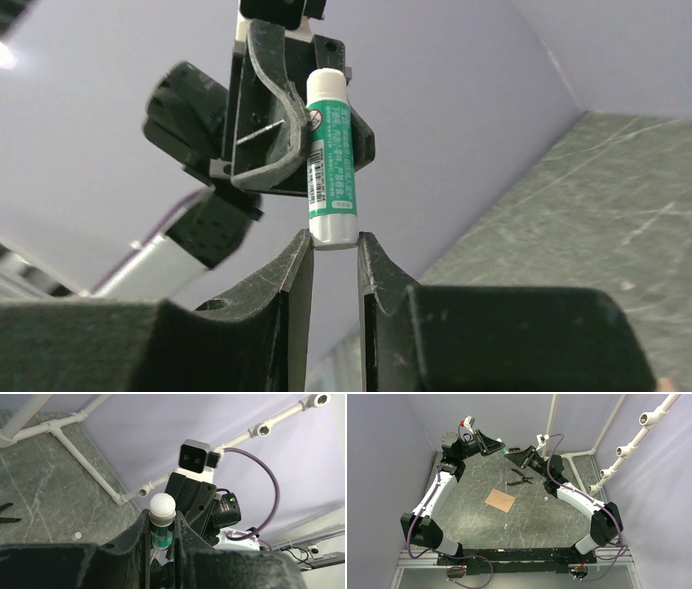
* **the glue stick at (332, 155) depth:** 5.5 inches
* **estimated depth of the surface at (531, 367):** 1.2 inches
* **the surface at (45, 42) distance to camera:** 24.2 inches
* **the surface at (72, 123) camera depth:** 25.6 inches
